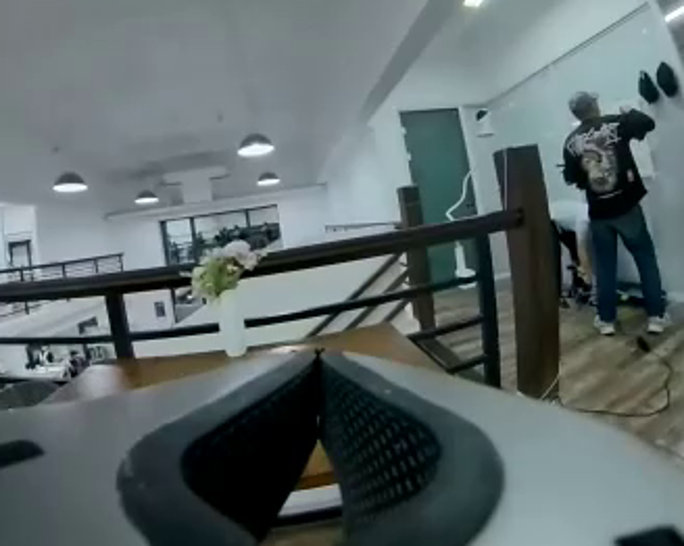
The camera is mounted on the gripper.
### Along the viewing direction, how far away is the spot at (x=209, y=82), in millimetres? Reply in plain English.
The depth of the spot at (x=209, y=82) is 3836 millimetres.

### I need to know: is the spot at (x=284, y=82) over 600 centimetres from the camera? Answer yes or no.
no

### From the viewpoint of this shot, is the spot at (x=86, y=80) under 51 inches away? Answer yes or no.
no

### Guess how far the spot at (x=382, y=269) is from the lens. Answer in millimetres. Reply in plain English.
Relative to the camera, the spot at (x=382, y=269) sits at a depth of 2622 millimetres.

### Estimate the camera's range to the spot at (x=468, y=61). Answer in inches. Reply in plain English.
The spot at (x=468, y=61) has a depth from the camera of 137.7 inches.

